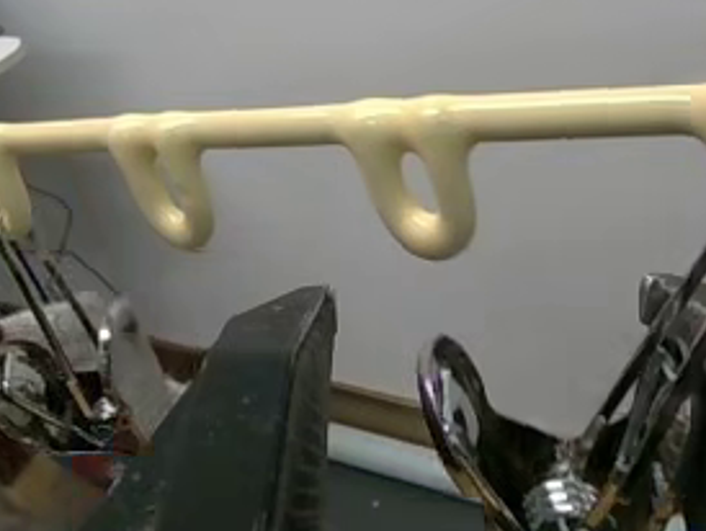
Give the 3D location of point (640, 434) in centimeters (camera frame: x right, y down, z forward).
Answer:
(2.5, 1.4, 8.6)

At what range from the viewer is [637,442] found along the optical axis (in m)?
0.086

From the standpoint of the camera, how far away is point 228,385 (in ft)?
0.261

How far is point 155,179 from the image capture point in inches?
4.60

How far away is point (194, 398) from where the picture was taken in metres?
0.082

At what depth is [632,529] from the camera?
3.52 inches

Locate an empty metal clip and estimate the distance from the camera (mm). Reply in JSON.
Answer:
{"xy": [568, 480], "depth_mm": 89}

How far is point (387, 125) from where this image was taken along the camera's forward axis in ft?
0.315

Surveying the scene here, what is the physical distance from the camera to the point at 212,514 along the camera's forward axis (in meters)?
0.068

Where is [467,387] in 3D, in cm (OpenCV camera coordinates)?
(1.1, 1.2, 9.7)

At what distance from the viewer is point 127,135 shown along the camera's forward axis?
4.53 inches
